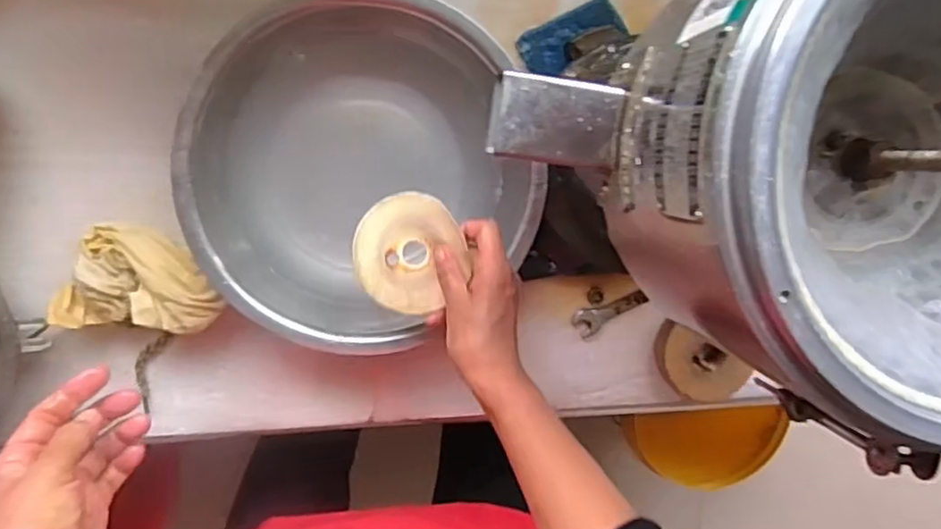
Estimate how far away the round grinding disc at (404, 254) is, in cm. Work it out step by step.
Edge pixels: (410, 190), (410, 315)
True size ≈ 10.3 cm
Size in pixels = 315 − 190 = 125 px
Focal length ≈ 660 px
Depth = focal length × true size ÷ size in pixels = 660 × 10.3 ÷ 125 = 54.4 cm
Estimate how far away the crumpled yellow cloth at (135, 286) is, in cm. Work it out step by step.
Edge pixels: (52, 298), (224, 307)
True size ≈ 15.6 cm
Size in pixels = √((224 − 52)² + (307 − 298)²) = 172 px
Depth = focal length × true size ÷ size in pixels = 660 × 15.6 ÷ 172 = 59.9 cm
